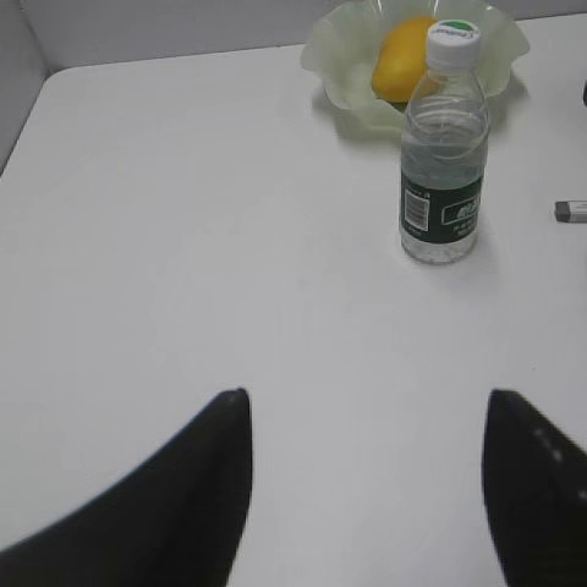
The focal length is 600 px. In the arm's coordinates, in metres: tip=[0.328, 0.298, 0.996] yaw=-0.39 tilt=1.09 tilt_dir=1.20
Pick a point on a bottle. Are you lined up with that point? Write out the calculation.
Bottle: at (445, 133)
Going straight down, the gripper lands: below the picture
Error right in the picture ≈ 0.050 m
Error up in the picture ≈ 0.255 m
Picture right, in the arm's axes = (cos(yaw), sin(yaw)) = (cos(-0.39), sin(-0.39)) = (0.925, -0.380)
Picture up, in the arm's axes = (-sin(yaw), cos(yaw)) = (0.380, 0.925)
Move = error right * picture right + error up * picture up = 0.050 * (0.925, -0.380) + 0.255 * (0.380, 0.925) = (0.143, 0.217) m
Target = tip + move = (0.328, 0.298) + (0.143, 0.217) = (0.471, 0.515) m
Distance to move = sqrt(0.143^2 + 0.217^2) = 0.260 m
Lined up (within 0.02 m)? 0.260 >= 0.02, so no
